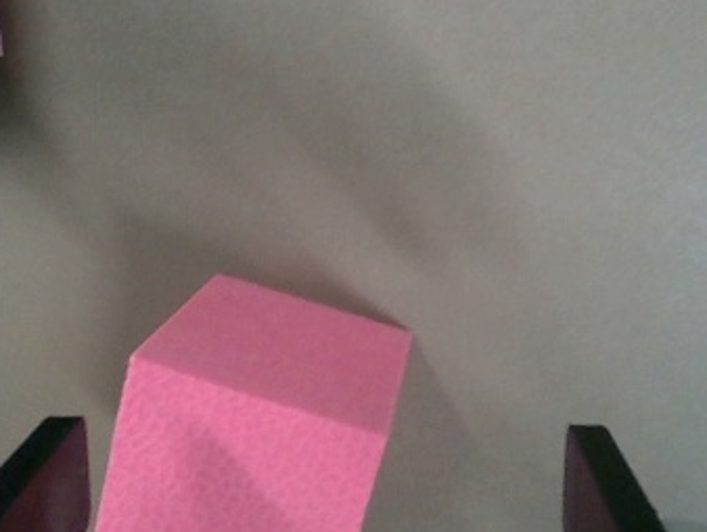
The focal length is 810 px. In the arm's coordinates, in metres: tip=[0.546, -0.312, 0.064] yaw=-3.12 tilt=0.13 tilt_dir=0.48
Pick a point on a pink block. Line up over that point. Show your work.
Pink block: at (258, 401)
Where the gripper would land: (336, 440)
Gap right in the image ≈ -0.017 m
Gap up in the image ≈ 0.008 m
Image right, in the arm's axes = (cos(yaw), sin(yaw)) = (cos(-3.12), sin(-3.12)) = (-1.000, -0.022)
Image up, in the arm's axes = (-sin(yaw), cos(yaw)) = (0.022, -1.000)
Move = gap right · image right + gap up · image up = -0.017 · (-1.000, -0.022) + 0.008 · (0.022, -1.000) = (0.017, -0.008) m
Goal = tip + move = (0.546, -0.312) + (0.017, -0.008) = (0.563, -0.320) m
Distance to move = √(0.017² + (-0.008)²) = 0.019 m
Lined up to begin with (within 0.02 m)? 0.019 < 0.02, so yes
